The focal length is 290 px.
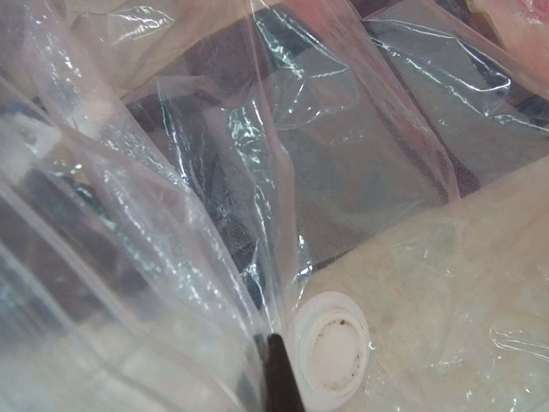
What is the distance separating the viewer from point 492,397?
0.280 m

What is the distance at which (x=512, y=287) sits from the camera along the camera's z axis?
0.298 m

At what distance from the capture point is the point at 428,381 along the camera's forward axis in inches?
11.06

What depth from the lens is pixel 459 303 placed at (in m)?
0.293

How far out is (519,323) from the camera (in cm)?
29.3

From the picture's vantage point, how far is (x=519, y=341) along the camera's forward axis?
0.290m

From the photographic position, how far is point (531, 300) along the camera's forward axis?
0.976 feet

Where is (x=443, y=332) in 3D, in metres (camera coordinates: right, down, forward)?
(0.158, 0.109, 0.289)

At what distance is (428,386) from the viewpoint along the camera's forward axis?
0.280m

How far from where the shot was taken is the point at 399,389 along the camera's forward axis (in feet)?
0.916
